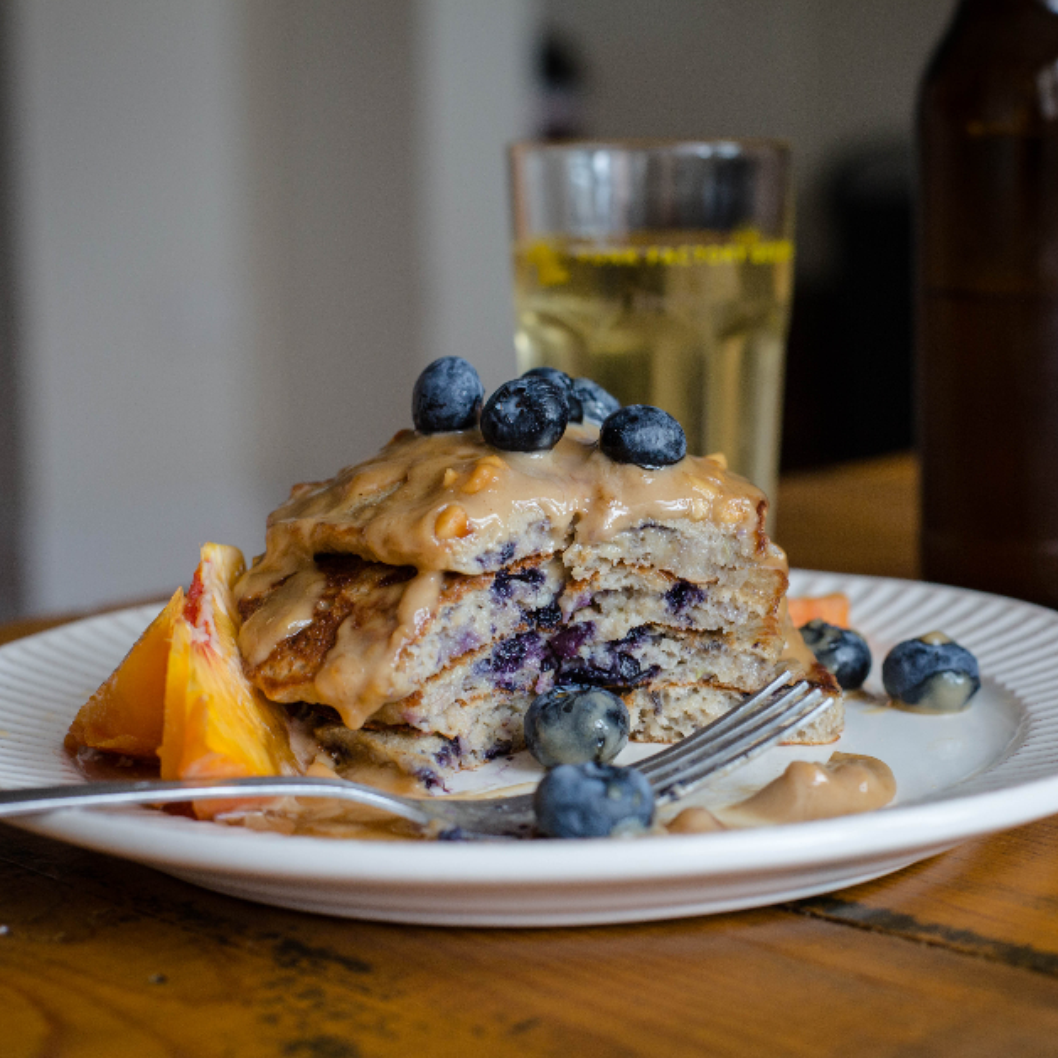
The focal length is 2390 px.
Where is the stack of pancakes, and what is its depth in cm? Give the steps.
Pixel: (516, 598)
Edges: (243, 609), (784, 583)
Apparent size = sqrt((784 - 243)**2 + (609 - 583)**2) = 542 px
True size ~ 10.5 cm
Distance = focal length * true size / apparent size = 2390 * 10.5 / 542 = 46.3 cm
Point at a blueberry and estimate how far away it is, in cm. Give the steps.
Pixel: (593, 801)
Edges: (533, 802), (652, 799)
Apparent size = sqrt((652 - 533)**2 + (802 - 799)**2) = 119 px
True size ~ 1.9 cm
Distance = focal length * true size / apparent size = 2390 * 1.9 / 119 = 38.2 cm
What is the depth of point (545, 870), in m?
0.345
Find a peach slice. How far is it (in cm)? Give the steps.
Pixel: (216, 689)
Edges: (203, 548), (229, 807)
Apparent size = sqrt((229 - 203)**2 + (807 - 548)**2) = 260 px
True size ~ 4.5 cm
Distance = focal length * true size / apparent size = 2390 * 4.5 / 260 = 41.4 cm
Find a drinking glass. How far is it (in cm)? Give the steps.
Pixel: (662, 282)
Edges: (561, 144), (777, 467)
Apparent size = sqrt((777 - 561)**2 + (467 - 144)**2) = 389 px
True size ~ 10.2 cm
Distance = focal length * true size / apparent size = 2390 * 10.2 / 389 = 62.7 cm
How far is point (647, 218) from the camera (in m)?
0.621
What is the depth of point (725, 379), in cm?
63.7
